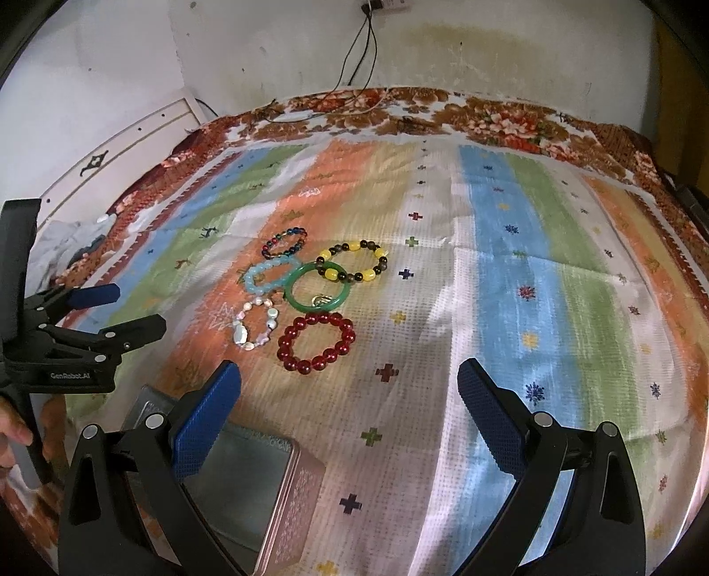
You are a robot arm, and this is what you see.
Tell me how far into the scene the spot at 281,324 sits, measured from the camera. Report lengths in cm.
27.4
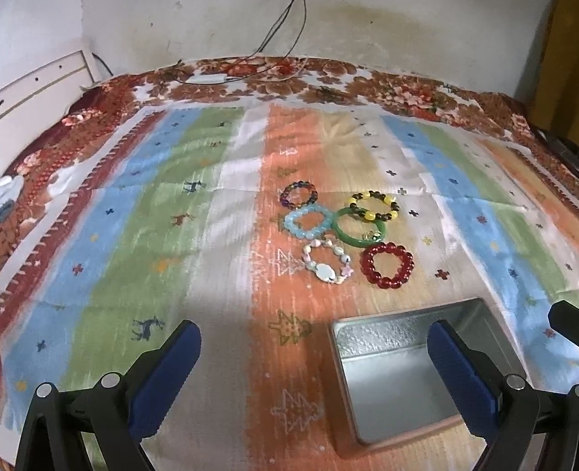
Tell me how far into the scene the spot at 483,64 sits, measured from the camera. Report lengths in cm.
87.3
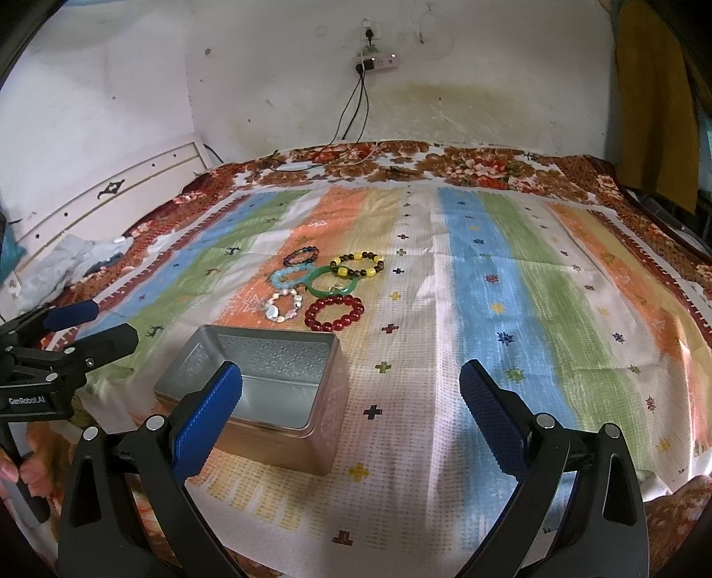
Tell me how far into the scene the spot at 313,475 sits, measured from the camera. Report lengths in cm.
17.3
